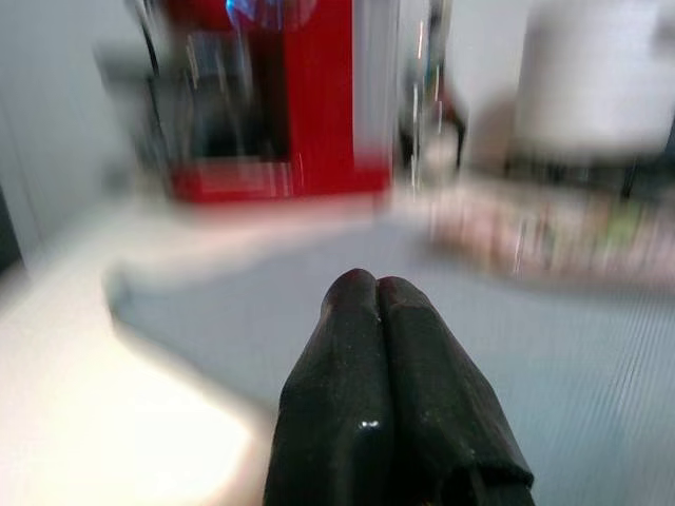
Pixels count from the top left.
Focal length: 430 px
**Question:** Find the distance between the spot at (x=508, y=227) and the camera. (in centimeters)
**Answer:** About 28.7cm.

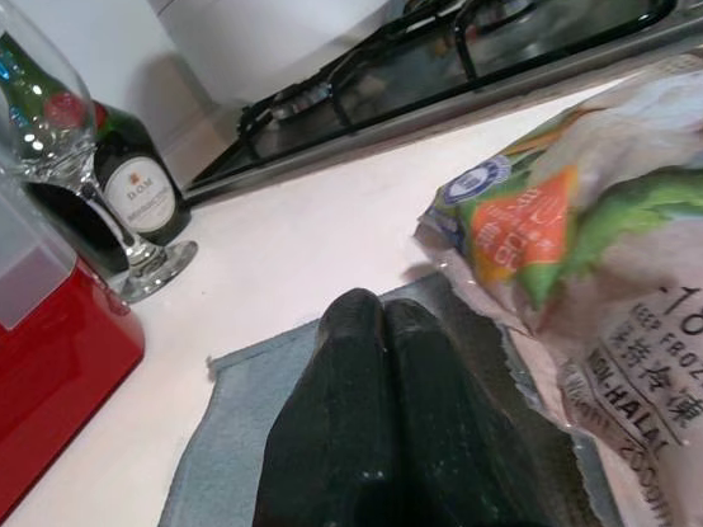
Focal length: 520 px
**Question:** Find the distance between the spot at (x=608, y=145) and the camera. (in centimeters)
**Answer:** About 13.8cm.

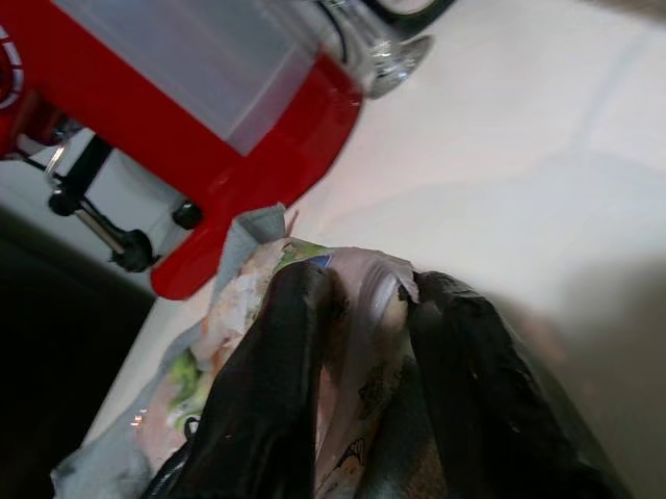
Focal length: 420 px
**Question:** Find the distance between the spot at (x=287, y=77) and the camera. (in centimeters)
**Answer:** About 32.3cm.

